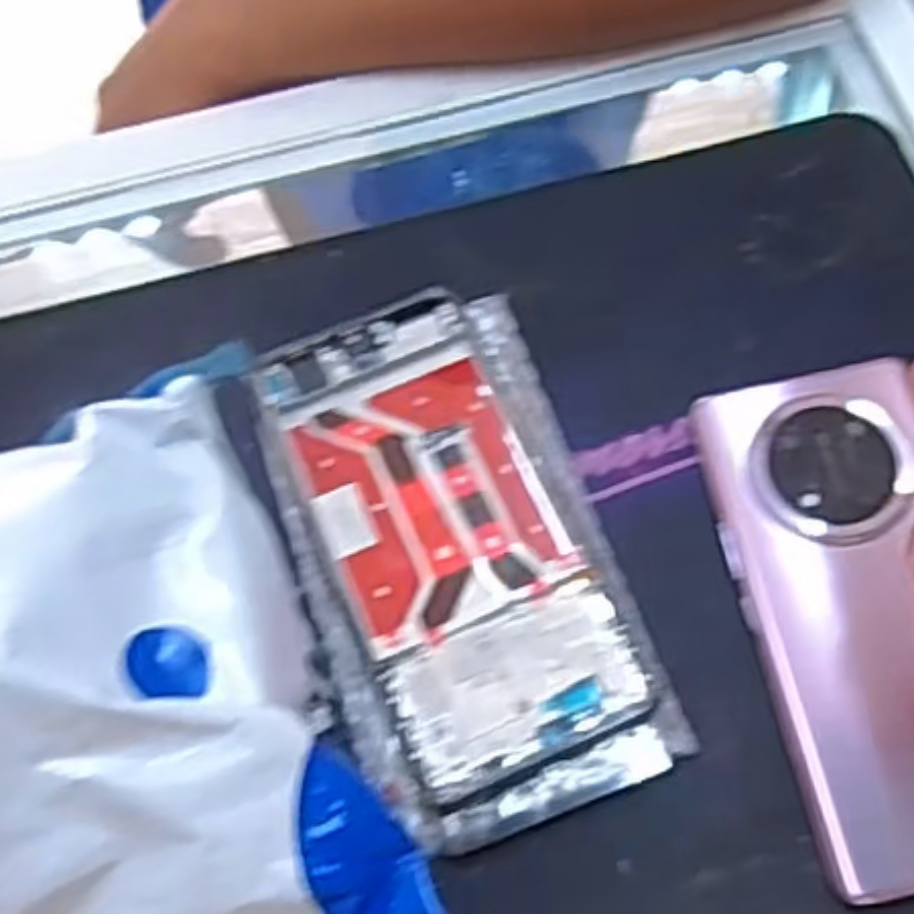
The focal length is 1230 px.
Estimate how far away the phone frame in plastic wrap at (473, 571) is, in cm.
38.1
